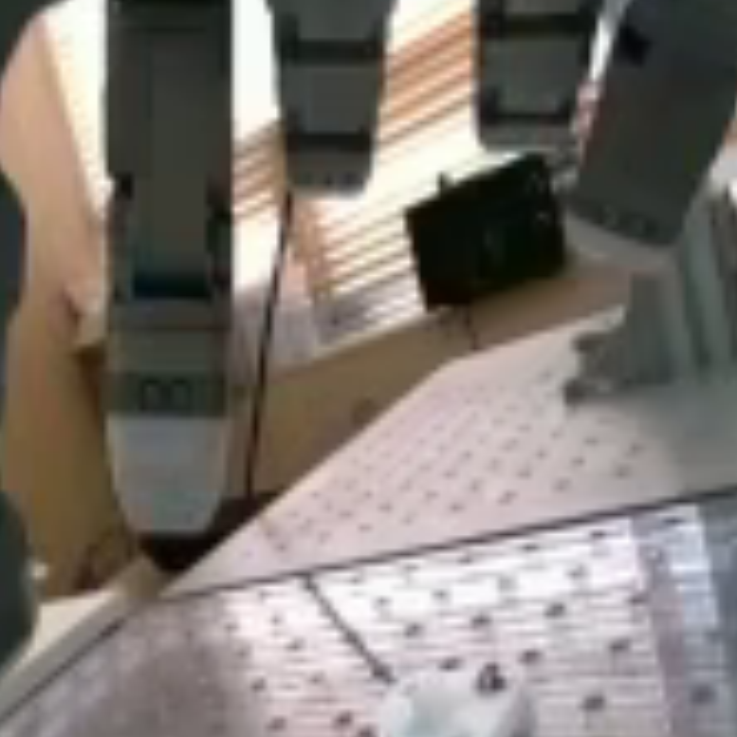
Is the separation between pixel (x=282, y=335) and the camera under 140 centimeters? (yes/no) No.
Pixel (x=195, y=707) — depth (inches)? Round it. Close to 12 inches.
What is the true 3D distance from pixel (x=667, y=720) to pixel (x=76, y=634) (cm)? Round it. Straight line: 64 centimeters.
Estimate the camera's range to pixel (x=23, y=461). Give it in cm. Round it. Somewhere near 311 centimeters.
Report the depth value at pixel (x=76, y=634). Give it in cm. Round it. About 76 centimeters from the camera.
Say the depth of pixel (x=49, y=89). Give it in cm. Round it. The camera is 358 centimeters from pixel (x=49, y=89).
